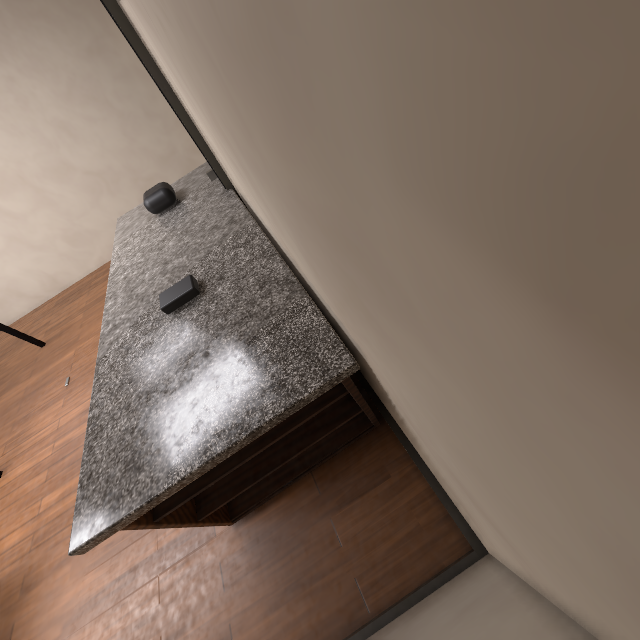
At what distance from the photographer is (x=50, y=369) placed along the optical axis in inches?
133.18

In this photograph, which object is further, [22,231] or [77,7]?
[22,231]

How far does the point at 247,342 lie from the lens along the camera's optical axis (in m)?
1.16

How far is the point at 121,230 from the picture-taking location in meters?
2.56

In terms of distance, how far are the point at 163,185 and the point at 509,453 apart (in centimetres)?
294.6

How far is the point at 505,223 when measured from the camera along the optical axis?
9.9cm

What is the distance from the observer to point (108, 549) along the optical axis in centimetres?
182.2

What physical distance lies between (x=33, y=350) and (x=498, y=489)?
18.175ft

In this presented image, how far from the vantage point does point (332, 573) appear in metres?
1.35

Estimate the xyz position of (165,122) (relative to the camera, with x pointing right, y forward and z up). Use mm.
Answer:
(-2247, 3922, 2872)

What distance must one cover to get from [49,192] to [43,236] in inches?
28.04

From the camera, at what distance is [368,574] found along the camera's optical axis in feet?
4.27

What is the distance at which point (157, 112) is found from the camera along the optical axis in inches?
150.43

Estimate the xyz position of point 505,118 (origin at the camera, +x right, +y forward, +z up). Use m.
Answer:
(0.053, 0.078, 0.058)

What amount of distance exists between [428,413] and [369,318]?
200 millimetres

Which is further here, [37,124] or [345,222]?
[37,124]

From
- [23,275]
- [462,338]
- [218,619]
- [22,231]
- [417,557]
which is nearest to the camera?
[462,338]

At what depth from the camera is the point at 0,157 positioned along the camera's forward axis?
3.45m

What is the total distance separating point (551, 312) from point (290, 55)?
20.2 cm

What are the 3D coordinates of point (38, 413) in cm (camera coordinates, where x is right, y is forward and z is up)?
(-308.4, 295.5, -102.4)

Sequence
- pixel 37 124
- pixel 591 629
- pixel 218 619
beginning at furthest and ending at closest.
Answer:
pixel 37 124
pixel 218 619
pixel 591 629

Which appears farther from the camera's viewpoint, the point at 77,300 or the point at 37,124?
the point at 77,300

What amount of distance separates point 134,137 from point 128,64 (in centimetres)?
80.4
